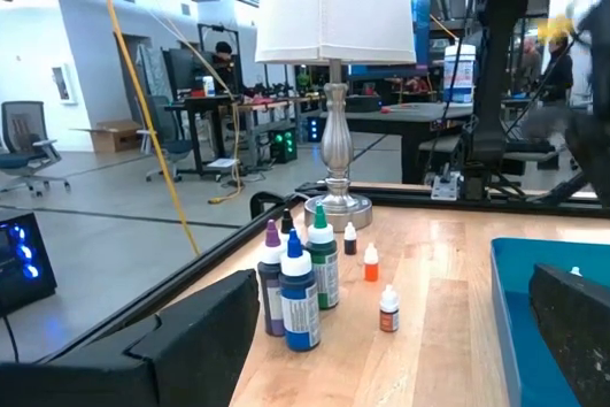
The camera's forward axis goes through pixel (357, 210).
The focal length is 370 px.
- What is the vector from the point where the gripper's fingertips close together to the small bottle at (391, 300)? Camera axes: x right, y down, z forward. Unit: inches.
= [1.0, 2.9, 10.8]
- hey, could you tell me where the lamp is compared to the gripper's fingertips? i'd like x, y, z in inches, with the camera's axes being x right, y down, z forward.
= [-2.5, -9.6, 14.2]
